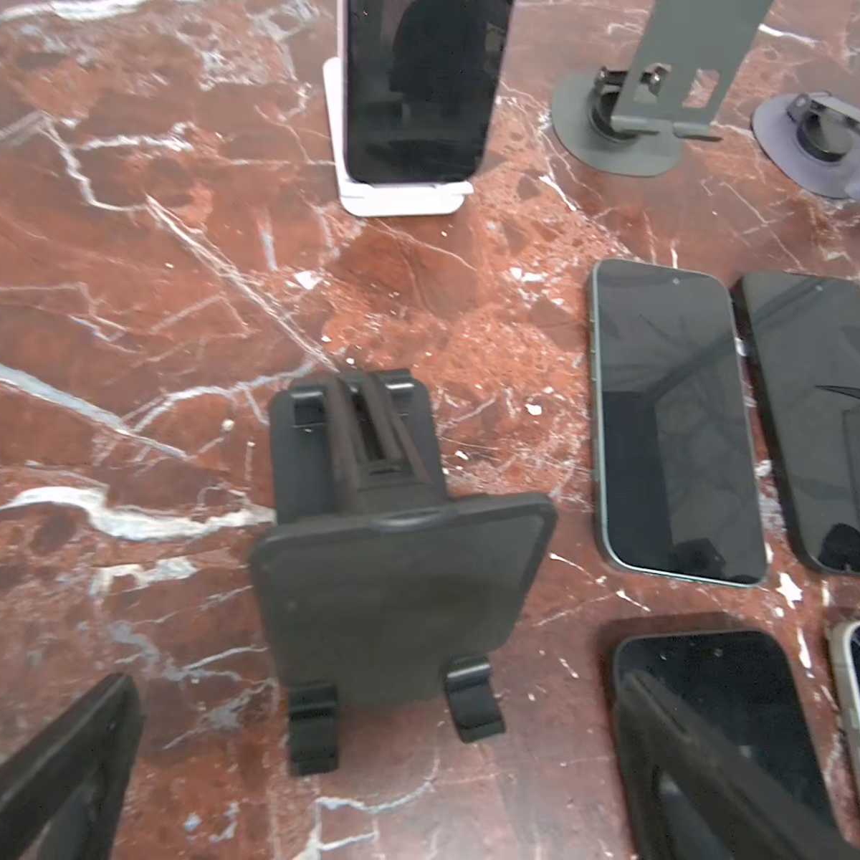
If the phone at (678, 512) is the target, is a rightward correction in the camera view the wrong move? Answer: No.
Which side of the phone would you tap to send it toward the middle of the picture, right or left? Answer: Right.
